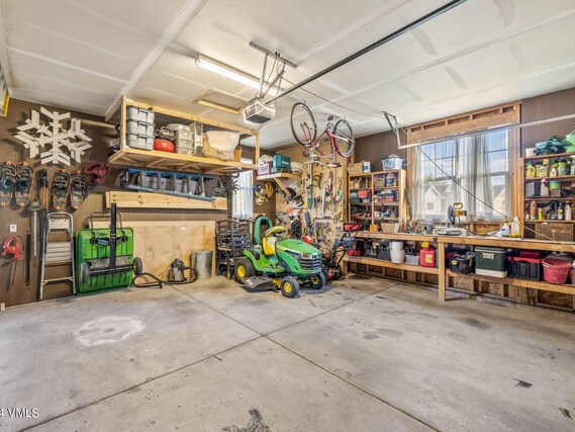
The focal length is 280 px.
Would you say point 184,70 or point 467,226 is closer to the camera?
point 184,70

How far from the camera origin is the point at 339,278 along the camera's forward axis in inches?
233

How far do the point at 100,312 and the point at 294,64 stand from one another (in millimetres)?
4200

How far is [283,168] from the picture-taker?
6986mm

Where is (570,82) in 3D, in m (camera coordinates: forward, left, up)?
(3.90, -3.96, 1.87)

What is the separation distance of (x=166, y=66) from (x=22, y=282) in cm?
401

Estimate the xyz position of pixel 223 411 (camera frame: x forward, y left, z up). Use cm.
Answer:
(197, 44, -136)

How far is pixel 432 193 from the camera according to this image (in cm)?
553

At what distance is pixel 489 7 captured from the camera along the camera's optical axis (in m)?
2.51

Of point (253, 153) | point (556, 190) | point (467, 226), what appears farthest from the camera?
point (253, 153)

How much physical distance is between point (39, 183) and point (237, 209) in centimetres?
385

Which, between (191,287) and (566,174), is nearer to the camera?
(566,174)

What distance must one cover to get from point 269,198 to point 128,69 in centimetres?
487

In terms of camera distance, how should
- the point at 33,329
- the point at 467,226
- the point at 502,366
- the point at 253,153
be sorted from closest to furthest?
the point at 502,366
the point at 33,329
the point at 467,226
the point at 253,153

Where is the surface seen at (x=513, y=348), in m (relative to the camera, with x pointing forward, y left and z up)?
(2.90, -2.35, -1.37)

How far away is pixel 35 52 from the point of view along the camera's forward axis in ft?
10.6

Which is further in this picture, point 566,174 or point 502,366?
point 566,174

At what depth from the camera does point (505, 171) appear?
15.2 feet

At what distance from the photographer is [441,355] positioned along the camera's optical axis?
9.02ft

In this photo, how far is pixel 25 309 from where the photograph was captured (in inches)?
165

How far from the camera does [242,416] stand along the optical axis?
6.30 feet

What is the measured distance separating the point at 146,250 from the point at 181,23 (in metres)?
4.18

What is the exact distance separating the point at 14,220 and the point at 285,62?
4748 millimetres
